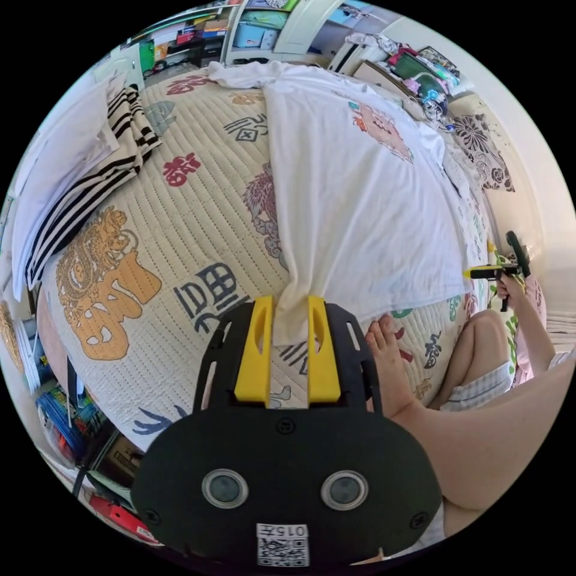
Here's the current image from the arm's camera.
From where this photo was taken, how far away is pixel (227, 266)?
Close to 18.5 centimeters.

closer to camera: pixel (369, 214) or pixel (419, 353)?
Pixel (369, 214), it seems.

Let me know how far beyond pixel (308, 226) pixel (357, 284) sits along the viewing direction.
3.1 centimeters more distance.

